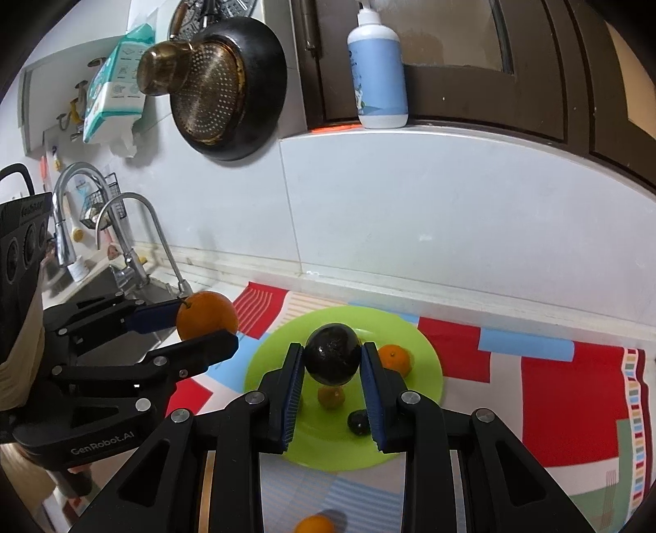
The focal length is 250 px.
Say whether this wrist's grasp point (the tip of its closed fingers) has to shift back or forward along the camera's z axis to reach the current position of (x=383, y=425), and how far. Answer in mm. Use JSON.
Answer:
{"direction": "back", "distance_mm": 61}

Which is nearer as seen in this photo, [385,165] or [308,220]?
[385,165]

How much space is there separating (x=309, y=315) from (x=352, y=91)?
31.2cm

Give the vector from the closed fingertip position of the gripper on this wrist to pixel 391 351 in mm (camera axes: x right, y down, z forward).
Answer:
(62, 37, 124)

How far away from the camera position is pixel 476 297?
0.284 m

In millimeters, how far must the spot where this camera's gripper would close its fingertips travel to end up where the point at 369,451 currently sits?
133

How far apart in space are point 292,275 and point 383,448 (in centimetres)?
34.2

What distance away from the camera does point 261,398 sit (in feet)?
0.247

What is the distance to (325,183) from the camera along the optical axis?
11.46 inches

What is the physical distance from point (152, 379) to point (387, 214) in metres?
0.272

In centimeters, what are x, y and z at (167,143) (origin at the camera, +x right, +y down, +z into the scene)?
(-31.5, -26.7, 35.4)

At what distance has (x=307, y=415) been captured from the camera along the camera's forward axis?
0.235 m

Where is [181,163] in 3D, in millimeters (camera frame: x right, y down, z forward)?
(-280, -220, 371)

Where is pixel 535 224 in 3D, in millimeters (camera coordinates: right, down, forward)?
(221, -63, 204)

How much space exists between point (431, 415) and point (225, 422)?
0.062m

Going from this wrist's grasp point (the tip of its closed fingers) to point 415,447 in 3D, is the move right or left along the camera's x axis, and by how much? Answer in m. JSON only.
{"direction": "right", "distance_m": 0.021}

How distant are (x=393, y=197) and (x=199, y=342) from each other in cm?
24.1

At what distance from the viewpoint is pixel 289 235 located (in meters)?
0.363

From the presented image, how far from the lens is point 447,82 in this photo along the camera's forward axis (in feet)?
0.690

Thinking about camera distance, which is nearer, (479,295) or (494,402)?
(494,402)

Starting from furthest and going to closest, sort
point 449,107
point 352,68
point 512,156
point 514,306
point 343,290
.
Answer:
point 343,290, point 514,306, point 449,107, point 352,68, point 512,156

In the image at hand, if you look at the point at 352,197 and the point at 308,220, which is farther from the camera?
the point at 308,220

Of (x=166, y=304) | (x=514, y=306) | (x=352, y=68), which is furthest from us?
(x=514, y=306)

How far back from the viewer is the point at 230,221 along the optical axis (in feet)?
1.310

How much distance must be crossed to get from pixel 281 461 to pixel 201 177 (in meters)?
0.435

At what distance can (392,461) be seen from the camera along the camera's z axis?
0.188 metres

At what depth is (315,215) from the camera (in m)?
0.324
